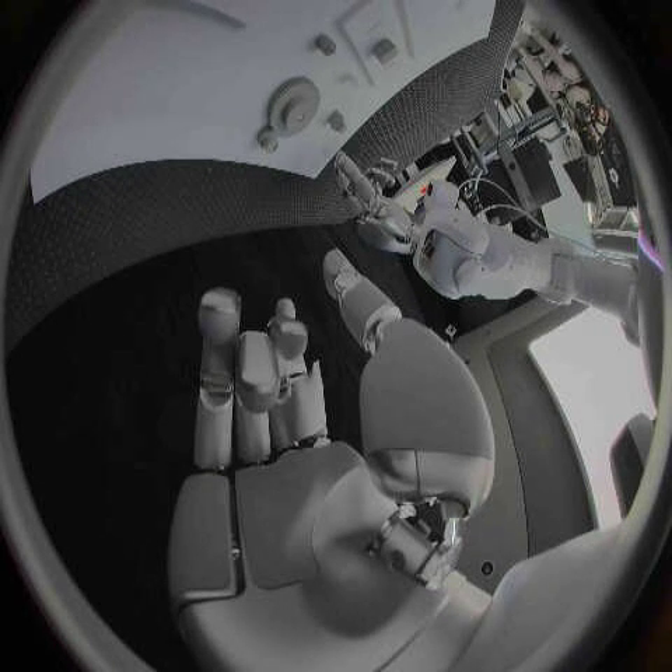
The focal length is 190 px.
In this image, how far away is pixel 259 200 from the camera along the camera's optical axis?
10.76 inches

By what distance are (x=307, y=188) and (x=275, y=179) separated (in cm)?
10.1

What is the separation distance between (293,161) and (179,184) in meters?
0.165

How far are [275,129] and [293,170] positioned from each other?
0.107 metres

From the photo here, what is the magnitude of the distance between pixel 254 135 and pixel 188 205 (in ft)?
0.341

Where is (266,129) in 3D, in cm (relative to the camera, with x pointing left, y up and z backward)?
(6.9, 17.8, -14.9)

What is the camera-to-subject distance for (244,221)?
0.293m

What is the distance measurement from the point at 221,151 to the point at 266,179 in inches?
4.04

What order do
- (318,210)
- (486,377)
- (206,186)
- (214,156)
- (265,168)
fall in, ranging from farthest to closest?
1. (486,377)
2. (318,210)
3. (265,168)
4. (206,186)
5. (214,156)

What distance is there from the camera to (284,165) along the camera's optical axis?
0.233m

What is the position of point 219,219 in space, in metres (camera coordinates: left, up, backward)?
(0.172, 0.143, -0.238)

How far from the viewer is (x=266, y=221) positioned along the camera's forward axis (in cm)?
34.8

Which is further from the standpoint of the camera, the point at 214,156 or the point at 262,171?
the point at 262,171

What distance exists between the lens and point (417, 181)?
3.536 feet

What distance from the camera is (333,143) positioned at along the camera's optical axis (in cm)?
24.7

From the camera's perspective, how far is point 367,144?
0.301 meters

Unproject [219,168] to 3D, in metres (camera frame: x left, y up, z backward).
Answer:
(0.130, 0.154, -0.162)

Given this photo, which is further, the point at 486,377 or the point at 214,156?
the point at 486,377

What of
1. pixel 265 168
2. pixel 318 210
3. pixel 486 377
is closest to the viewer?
pixel 265 168

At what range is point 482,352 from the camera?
213.7 centimetres

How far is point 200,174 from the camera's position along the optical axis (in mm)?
149

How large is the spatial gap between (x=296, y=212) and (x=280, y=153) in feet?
0.649
